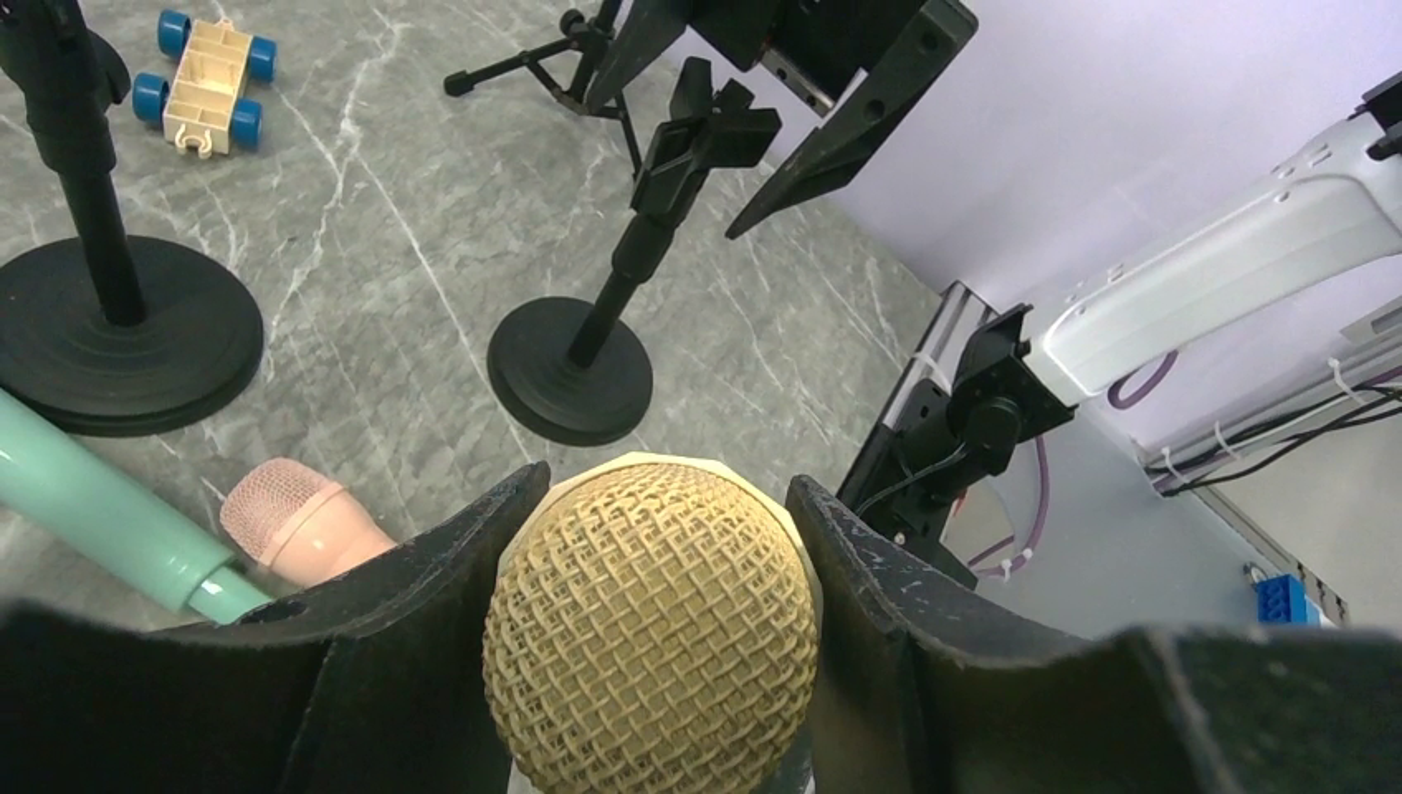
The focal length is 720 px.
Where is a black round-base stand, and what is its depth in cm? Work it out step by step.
Position in the image: (576, 404)
Opposite edges: (494, 334), (645, 409)
Apparent span = √((645 - 494)² + (409 - 334)²) = 169 px
Real span ≈ 10.7 cm
Depth = focal length × real span / apparent span = 720 × 10.7 / 169 = 45.6 cm
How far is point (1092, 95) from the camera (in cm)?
62.3
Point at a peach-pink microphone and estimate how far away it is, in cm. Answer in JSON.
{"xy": [295, 520], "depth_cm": 30.4}
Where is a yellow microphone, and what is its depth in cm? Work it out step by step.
Position in the image: (655, 619)
Opposite edges: (486, 623), (819, 623)
Apparent span = 819 - 486 = 333 px
Real span ≈ 4.3 cm
Depth = focal length × real span / apparent span = 720 × 4.3 / 333 = 9.3 cm
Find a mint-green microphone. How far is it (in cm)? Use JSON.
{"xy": [60, 487], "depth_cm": 28.5}
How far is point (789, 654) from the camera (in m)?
0.09
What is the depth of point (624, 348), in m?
0.49
